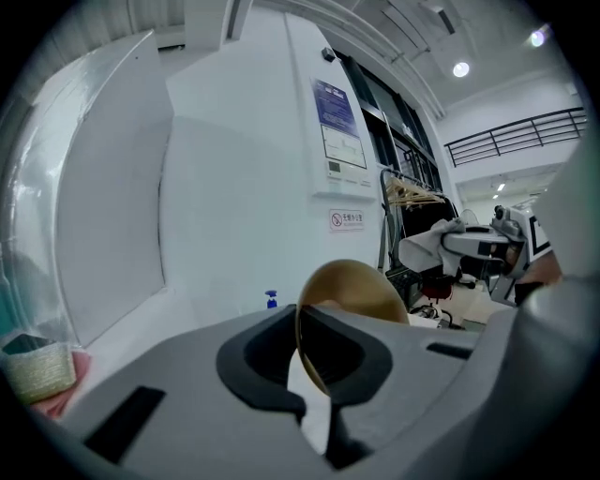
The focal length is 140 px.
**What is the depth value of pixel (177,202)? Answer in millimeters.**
I'd estimate 389 millimeters.

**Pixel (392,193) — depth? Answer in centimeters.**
It's roughly 80.4 centimeters from the lens.

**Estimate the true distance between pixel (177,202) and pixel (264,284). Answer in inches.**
Around 16.9 inches, point to point.

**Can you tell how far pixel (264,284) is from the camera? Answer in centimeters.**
50.6 centimeters, roughly.

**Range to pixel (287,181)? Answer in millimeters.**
Close to 577 millimeters.

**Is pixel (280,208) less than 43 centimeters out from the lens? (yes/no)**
No.

